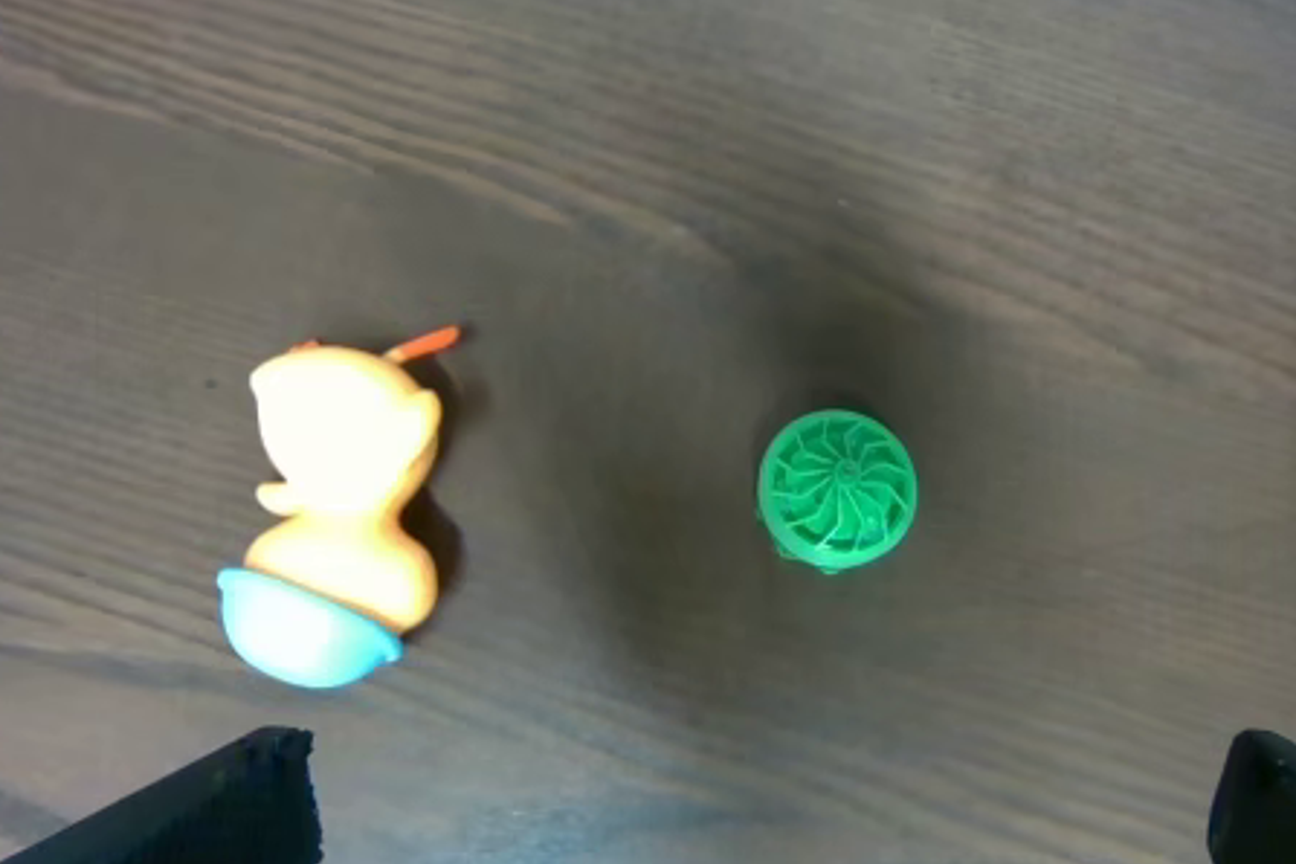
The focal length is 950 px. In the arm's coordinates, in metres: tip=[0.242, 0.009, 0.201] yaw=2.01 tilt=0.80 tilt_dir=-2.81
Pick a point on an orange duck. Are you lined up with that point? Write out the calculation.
Orange duck: pixel (340, 505)
Where the gripper would land, going straight down: (671, 782)
Offset right in the image ≈ -0.101 m
Offset up in the image ≈ 0.075 m
Image right, in the arm's axes = (cos(yaw), sin(yaw)) = (cos(2.01), sin(2.01)) = (-0.425, 0.905)
Image up, in the arm's axes = (-sin(yaw), cos(yaw)) = (-0.905, -0.425)
Move = offset right * image right + offset up * image up = -0.101 * (-0.425, 0.905) + 0.075 * (-0.905, -0.425) = (-0.025, -0.123) m
New position = tip + move = (0.242, 0.009) + (-0.025, -0.123) = (0.217, -0.114) m
Distance to move = sqrt((-0.025)^2 + (-0.123)^2) = 0.126 m
Lined up (within 0.02 m)? 0.126 >= 0.02, so no
